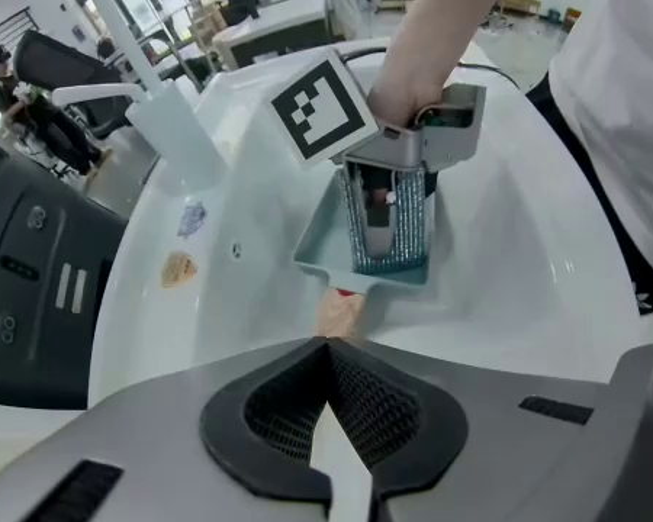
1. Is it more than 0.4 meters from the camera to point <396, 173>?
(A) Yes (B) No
B
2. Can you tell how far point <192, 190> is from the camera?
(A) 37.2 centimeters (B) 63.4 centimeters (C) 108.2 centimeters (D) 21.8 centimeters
D
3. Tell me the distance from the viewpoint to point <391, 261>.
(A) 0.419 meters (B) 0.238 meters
B
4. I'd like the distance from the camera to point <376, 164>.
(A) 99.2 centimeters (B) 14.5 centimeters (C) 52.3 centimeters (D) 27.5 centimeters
B
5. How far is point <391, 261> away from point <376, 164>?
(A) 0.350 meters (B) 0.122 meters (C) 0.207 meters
B
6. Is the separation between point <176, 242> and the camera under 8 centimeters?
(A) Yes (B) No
B
